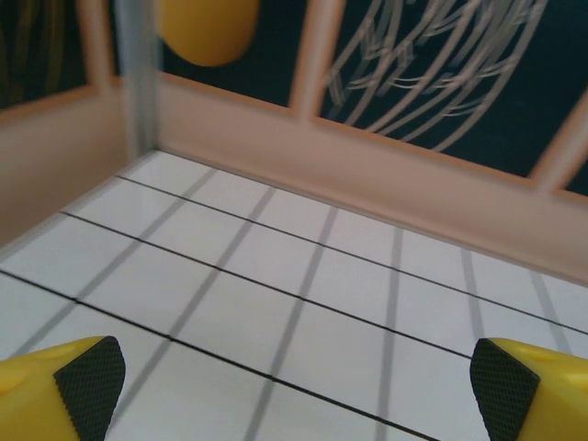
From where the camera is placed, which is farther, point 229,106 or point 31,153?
point 229,106

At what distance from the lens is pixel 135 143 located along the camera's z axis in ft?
1.963

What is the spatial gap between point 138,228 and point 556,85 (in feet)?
1.738

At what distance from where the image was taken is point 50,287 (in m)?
0.347

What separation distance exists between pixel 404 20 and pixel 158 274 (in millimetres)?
414

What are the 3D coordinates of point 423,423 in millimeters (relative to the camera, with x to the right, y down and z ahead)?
(112, 172, 310)

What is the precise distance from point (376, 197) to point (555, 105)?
25.2 cm

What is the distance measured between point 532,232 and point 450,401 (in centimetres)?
32.3

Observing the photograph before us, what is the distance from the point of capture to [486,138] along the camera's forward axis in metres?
0.481

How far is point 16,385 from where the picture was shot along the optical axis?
2.64 inches

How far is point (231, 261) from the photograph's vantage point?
421mm

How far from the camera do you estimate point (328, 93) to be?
0.508 meters

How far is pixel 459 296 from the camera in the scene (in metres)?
0.446

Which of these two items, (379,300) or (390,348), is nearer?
(390,348)

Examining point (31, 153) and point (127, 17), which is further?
point (127, 17)

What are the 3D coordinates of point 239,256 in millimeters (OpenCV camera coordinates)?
(-63, 40, 431)

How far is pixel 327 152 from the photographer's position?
0.552 meters
